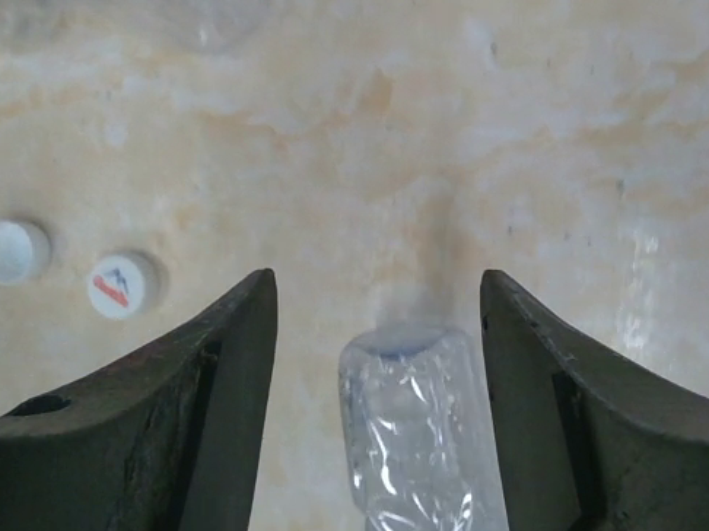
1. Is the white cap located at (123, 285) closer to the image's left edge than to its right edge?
yes
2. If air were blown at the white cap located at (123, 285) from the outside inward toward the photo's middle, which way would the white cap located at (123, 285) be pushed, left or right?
right
